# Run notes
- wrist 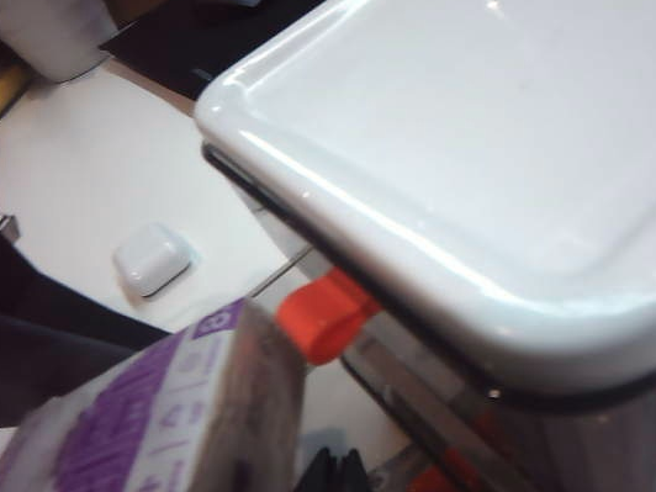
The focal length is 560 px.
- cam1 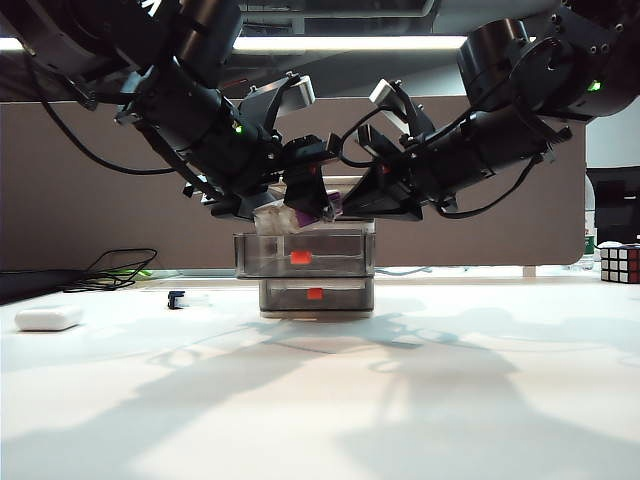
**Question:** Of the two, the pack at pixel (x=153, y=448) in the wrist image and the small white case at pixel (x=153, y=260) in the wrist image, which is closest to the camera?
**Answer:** The pack.

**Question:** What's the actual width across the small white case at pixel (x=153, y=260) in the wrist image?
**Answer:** 4.8 cm.

